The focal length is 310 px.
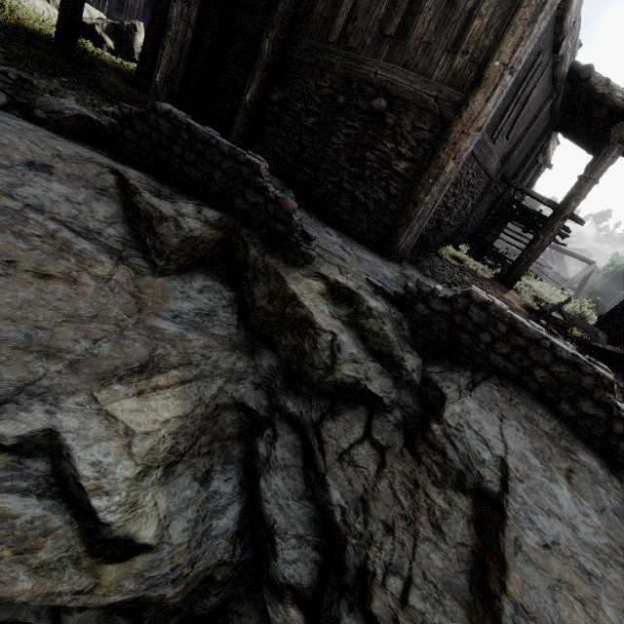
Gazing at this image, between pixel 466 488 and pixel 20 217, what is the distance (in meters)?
5.02

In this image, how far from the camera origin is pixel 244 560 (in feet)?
11.3

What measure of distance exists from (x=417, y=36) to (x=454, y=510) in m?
7.31

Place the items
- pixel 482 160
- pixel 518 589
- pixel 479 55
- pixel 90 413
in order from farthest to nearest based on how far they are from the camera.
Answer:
pixel 482 160 → pixel 479 55 → pixel 518 589 → pixel 90 413

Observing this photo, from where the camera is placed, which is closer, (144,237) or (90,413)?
(90,413)

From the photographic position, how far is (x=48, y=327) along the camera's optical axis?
256 centimetres

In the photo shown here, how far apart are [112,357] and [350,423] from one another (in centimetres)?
259

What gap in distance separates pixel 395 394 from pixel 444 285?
12.0 ft

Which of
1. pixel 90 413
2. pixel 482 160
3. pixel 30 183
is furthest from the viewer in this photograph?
pixel 482 160

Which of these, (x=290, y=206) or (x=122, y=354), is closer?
(x=122, y=354)

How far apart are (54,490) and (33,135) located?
3.70m

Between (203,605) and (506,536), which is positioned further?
(203,605)

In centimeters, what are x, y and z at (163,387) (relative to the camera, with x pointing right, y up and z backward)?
(-143, -73, -300)

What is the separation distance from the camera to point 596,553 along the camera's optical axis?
9.67ft

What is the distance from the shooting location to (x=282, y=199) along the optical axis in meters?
3.87

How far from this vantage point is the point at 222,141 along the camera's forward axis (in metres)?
3.96

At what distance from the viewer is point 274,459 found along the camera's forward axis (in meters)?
3.71

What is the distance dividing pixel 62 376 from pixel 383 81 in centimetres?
683

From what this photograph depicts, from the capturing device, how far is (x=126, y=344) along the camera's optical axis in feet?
9.67

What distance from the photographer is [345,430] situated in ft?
12.0

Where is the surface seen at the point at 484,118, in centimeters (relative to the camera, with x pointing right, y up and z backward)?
(284, 319, -514)

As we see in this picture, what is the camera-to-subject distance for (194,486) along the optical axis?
3.17 meters

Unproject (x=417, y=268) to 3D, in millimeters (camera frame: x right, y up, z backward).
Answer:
(2421, 993, -7141)
